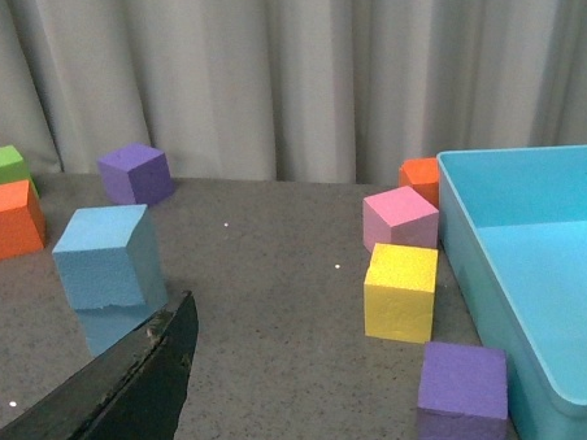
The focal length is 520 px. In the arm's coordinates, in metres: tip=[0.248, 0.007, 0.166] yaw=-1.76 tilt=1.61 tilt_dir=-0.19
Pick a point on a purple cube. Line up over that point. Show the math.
Purple cube: pixel (462, 404)
Spot straight below the gripper: below the picture
Gap right in the picture: about 0.055 m
Gap up in the picture: about 0.153 m
Picture right, in the arm's axes = (cos(yaw), sin(yaw)) = (cos(-1.76), sin(-1.76)) = (-0.188, -0.982)
Picture up, in the arm's axes = (-sin(yaw), cos(yaw)) = (0.982, -0.188)
Move = gap right * picture right + gap up * picture up = 0.055 * (-0.188, -0.982) + 0.153 * (0.982, -0.188) = (0.140, -0.083) m
Target = tip + move = (0.248, 0.007) + (0.140, -0.083) = (0.388, -0.076) m
Distance to move = sqrt(0.140^2 + (-0.083)^2) = 0.163 m
Lined up already (within 0.02 m)? 0.163 >= 0.02, so no
